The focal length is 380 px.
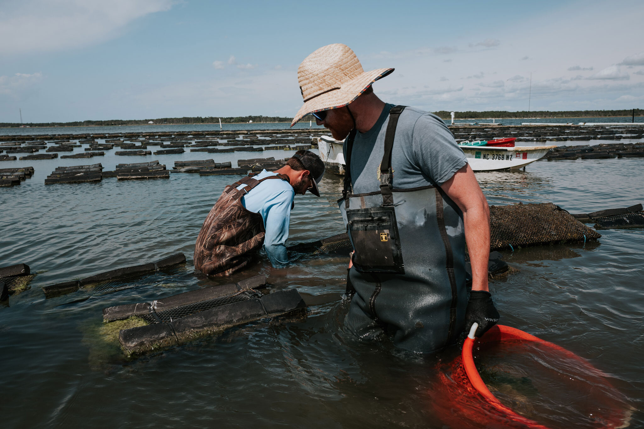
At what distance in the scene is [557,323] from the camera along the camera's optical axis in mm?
3465

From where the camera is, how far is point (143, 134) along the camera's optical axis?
52.5m

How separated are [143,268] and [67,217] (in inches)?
215

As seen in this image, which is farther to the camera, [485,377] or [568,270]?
[568,270]

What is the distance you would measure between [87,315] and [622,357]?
16.0ft

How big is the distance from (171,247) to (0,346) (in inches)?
128

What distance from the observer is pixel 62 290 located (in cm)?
456

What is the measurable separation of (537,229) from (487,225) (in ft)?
14.2

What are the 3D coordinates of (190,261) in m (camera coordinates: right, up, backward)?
(-1.99, -0.71, -5.70)

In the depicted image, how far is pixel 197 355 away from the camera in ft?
10.3

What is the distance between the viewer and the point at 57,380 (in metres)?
2.88

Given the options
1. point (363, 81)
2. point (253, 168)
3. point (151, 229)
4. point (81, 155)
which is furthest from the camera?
point (81, 155)

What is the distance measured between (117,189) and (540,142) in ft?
100.0

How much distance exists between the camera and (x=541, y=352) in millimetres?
2688

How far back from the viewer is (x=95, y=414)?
2.49 metres

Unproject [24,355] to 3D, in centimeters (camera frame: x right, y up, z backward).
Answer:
(-255, -121, -323)

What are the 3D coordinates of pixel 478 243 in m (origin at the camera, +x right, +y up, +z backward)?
(0.80, -0.15, -1.95)

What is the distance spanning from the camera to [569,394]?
236cm

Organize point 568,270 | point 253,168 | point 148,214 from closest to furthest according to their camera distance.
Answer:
point 568,270, point 148,214, point 253,168

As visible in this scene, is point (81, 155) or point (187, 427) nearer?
point (187, 427)

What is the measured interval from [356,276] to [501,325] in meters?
1.00

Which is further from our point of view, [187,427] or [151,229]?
[151,229]

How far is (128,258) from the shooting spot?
601 cm
